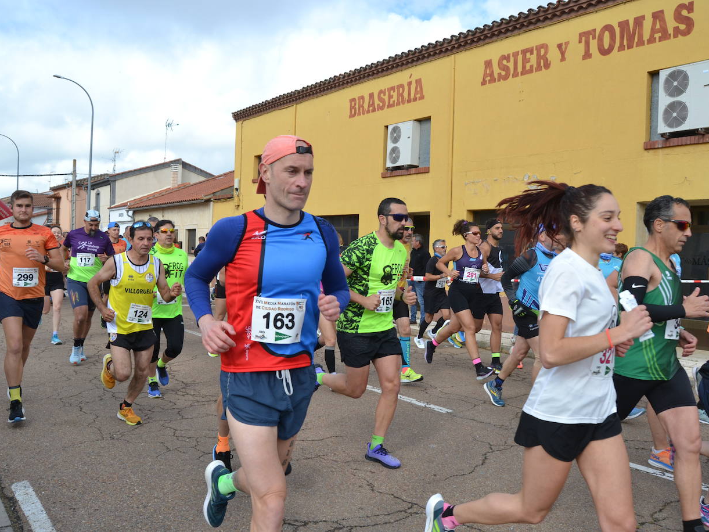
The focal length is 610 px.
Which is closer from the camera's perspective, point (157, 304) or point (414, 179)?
point (157, 304)

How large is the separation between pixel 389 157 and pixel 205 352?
888 centimetres

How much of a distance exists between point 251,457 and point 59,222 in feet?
183

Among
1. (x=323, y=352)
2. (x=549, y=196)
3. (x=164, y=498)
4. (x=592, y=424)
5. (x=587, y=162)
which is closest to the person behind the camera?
(x=592, y=424)

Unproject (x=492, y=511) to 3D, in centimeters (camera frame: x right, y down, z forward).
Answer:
(63, 112, 282)

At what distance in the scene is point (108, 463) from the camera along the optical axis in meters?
4.53

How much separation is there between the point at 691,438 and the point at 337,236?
2242mm

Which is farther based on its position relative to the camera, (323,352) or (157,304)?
(323,352)

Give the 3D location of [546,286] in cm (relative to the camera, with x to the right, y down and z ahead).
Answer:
(82, 9, 265)

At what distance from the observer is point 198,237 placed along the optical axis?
2801 cm

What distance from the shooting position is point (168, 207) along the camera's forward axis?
101 ft

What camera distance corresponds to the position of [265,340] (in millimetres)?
2671

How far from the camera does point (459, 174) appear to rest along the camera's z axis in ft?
48.8

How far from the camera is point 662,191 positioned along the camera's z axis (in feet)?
36.6

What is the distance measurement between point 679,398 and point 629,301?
0.90 meters

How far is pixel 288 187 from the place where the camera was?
2.71 metres

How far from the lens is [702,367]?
12.6 ft

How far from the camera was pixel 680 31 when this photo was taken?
35.8 feet

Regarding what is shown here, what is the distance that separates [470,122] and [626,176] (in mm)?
4106

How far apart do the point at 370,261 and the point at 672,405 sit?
240cm

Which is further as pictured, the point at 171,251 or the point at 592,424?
the point at 171,251

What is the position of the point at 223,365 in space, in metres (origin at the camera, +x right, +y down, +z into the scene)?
(-0.59, 0.45, 2.75)

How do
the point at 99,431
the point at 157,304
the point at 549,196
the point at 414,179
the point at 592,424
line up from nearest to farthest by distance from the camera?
the point at 592,424
the point at 549,196
the point at 99,431
the point at 157,304
the point at 414,179
